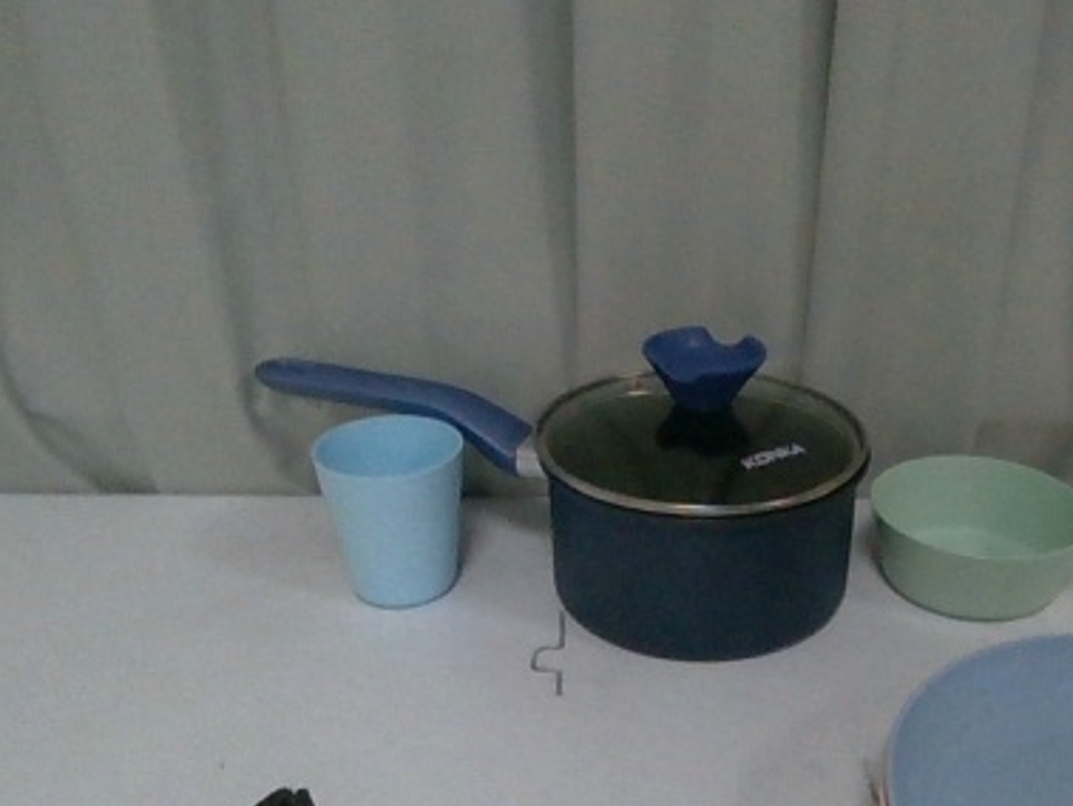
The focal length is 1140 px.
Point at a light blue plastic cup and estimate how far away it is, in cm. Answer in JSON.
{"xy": [393, 523], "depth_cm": 56.2}
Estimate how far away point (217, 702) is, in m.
0.532
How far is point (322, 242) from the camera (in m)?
0.591
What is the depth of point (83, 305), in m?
0.617
